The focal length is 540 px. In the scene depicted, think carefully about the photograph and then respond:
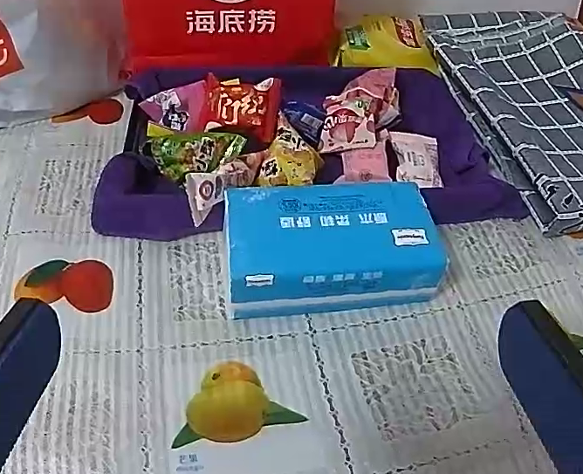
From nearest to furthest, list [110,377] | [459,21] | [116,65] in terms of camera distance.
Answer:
[110,377] < [116,65] < [459,21]

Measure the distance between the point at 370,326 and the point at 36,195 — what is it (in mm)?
319

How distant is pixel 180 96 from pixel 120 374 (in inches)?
9.97

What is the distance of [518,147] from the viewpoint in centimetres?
48.1

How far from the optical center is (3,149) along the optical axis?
499 mm

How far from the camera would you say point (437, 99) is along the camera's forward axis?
0.553 meters

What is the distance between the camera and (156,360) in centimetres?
36.5

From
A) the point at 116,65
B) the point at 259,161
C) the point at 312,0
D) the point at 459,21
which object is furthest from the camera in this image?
the point at 459,21

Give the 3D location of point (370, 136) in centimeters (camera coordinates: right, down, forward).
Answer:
(7.4, -9.2, 49.0)

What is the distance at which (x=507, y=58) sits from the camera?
61.4 centimetres

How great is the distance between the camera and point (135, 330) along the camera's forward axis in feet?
1.249

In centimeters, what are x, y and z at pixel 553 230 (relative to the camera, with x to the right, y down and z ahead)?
(24.3, 0.1, 45.7)

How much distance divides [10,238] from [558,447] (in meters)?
0.448

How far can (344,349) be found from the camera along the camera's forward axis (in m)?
0.383

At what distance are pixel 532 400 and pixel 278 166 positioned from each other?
0.365m

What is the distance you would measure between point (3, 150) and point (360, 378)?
413 mm

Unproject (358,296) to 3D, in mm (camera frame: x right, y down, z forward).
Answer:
(48, 44, 388)

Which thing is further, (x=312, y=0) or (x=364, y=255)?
(x=312, y=0)

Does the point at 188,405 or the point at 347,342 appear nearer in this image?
the point at 188,405

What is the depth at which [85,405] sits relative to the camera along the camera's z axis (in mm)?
334

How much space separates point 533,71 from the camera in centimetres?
60.6

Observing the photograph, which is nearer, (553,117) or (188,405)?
(188,405)

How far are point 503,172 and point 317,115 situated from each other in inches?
7.89
